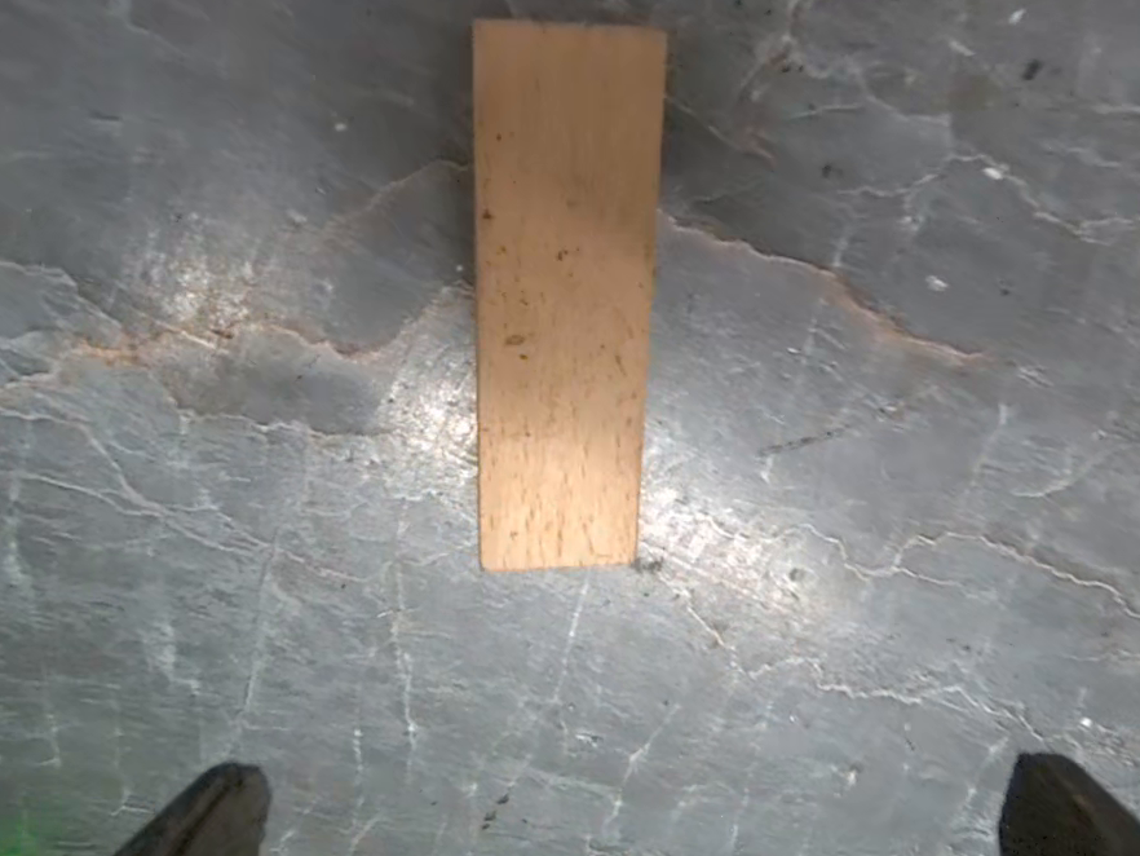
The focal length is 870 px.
How long is it, the loose tan brick (inches)? Return JSON.
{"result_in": 2.9}
What's the actual width across the loose tan brick (inches)? Return JSON.
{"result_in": 1.0}
